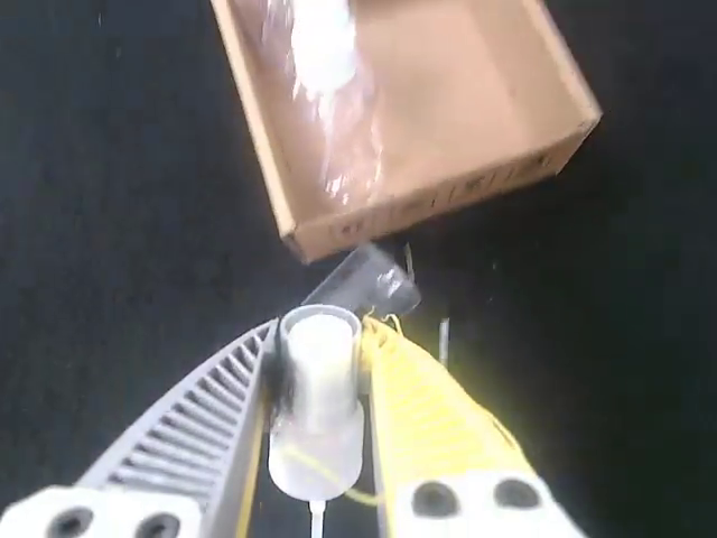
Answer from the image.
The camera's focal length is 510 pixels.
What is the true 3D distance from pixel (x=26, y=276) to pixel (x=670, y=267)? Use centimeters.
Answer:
36.6 cm.
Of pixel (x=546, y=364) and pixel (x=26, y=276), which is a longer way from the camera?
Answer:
Pixel (x=26, y=276).
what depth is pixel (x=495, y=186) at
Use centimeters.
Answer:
28.2 cm.
